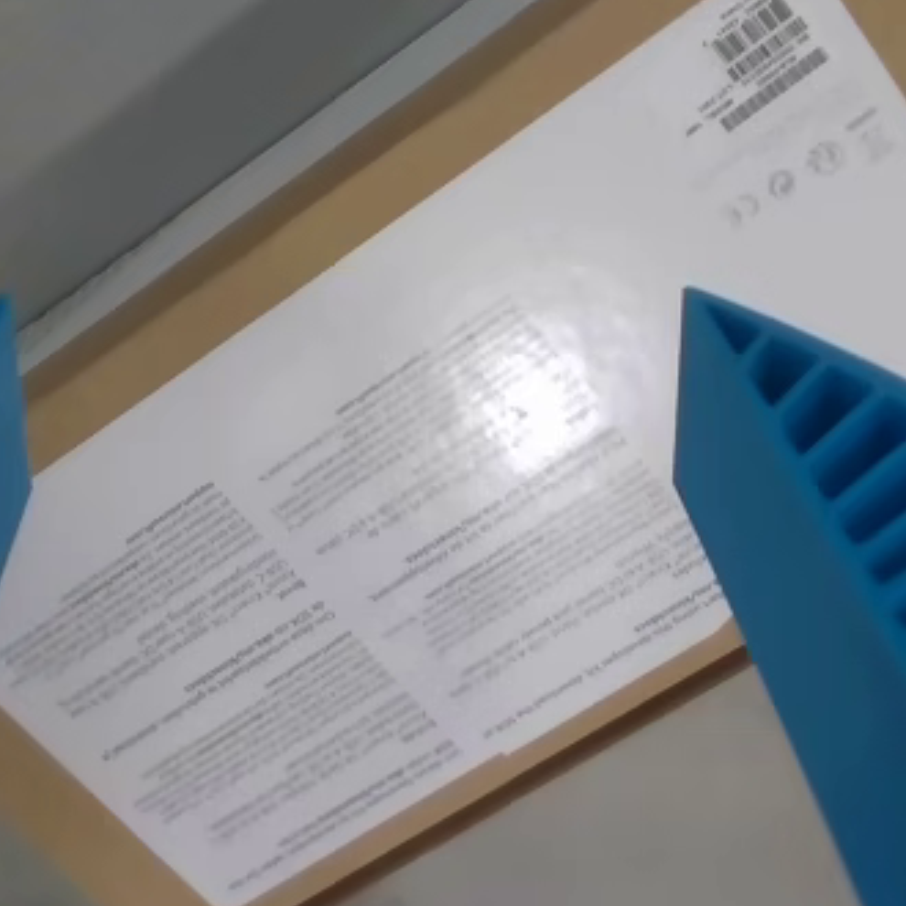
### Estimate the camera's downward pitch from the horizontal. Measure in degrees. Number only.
60

